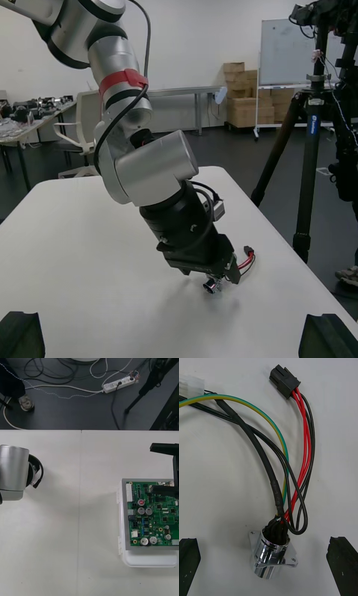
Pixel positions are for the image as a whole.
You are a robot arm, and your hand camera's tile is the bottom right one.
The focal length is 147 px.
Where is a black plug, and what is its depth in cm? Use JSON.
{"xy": [284, 381], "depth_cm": 12.6}
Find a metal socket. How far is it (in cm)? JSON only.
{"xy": [272, 555], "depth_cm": 9.9}
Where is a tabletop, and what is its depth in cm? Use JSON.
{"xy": [224, 506], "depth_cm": 11.8}
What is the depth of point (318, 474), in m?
0.14
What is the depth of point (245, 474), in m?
0.12
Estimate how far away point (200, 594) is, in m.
0.11
